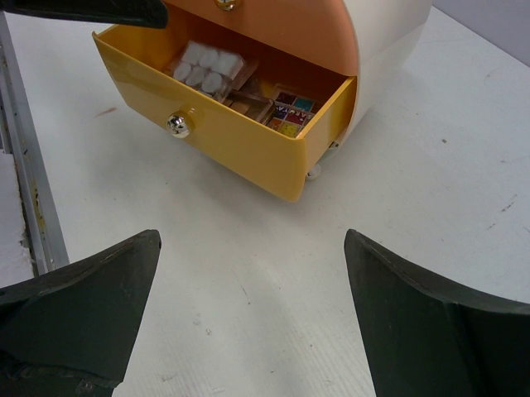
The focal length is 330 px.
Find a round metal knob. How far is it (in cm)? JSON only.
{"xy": [179, 128], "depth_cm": 26.8}
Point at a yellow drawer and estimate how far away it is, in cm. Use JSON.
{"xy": [277, 161], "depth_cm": 23.7}
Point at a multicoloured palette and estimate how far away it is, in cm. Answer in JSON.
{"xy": [295, 112], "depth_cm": 31.7}
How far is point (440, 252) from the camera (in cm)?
34.9
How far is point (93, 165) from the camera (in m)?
0.43
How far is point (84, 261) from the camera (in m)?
0.10
